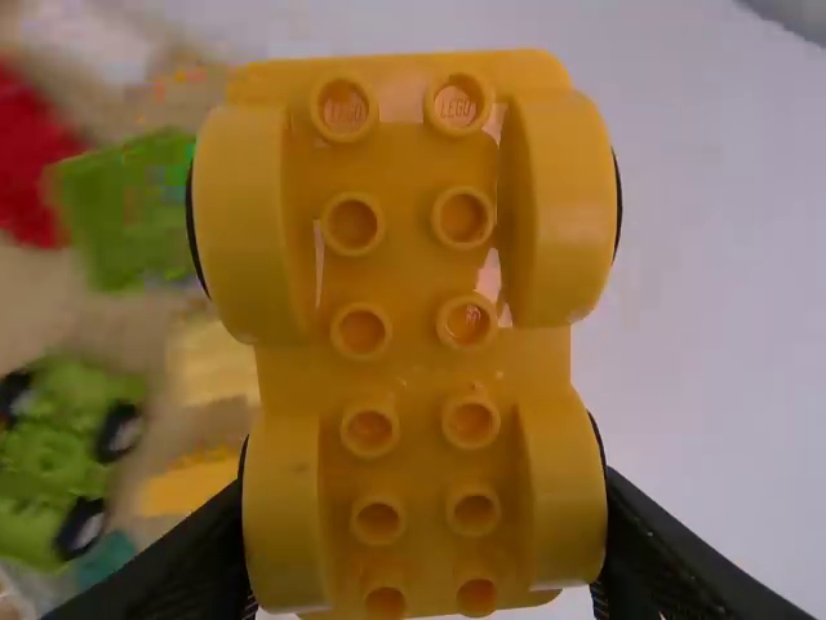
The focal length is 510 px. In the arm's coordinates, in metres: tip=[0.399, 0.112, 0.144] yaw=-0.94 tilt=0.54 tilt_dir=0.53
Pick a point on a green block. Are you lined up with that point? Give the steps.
Green block: pixel (129, 207)
Going straight down, the gripper lands at: (426, 497)
Offset right in the image: about -0.123 m
Offset up in the image: about 0.092 m
Image right, in the arm's axes = (cos(yaw), sin(yaw)) = (cos(-0.94), sin(-0.94)) = (0.590, -0.808)
Image up, in the arm's axes = (-sin(yaw), cos(yaw)) = (0.808, 0.590)
Move = offset right * image right + offset up * image up = -0.123 * (0.590, -0.808) + 0.092 * (0.808, 0.590) = (0.002, 0.154) m
Target = tip + move = (0.399, 0.112) + (0.002, 0.154) = (0.401, 0.266) m
Length of the move = sqrt(0.002^2 + 0.154^2) = 0.154 m
Lined up (within 0.02 m)? 0.154 >= 0.02, so no
